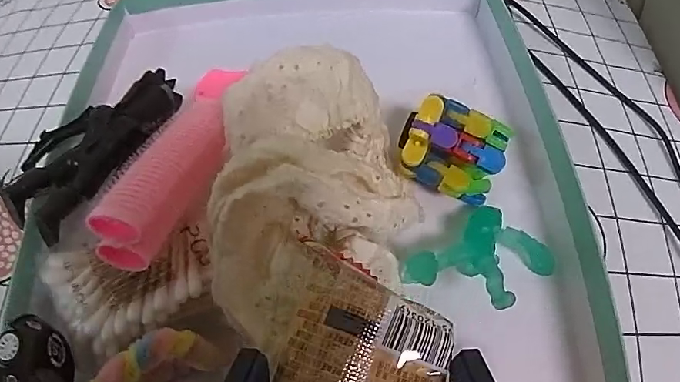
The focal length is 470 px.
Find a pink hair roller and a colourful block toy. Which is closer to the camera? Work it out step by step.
Pink hair roller: at (137, 216), depth ≈ 13.0 cm
Colourful block toy: at (453, 146), depth ≈ 17.8 cm
Compare the depths: 13.0 < 17.8
Answer: pink hair roller
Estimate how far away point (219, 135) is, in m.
0.17
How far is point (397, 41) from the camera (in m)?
0.26
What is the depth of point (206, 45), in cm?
25.5
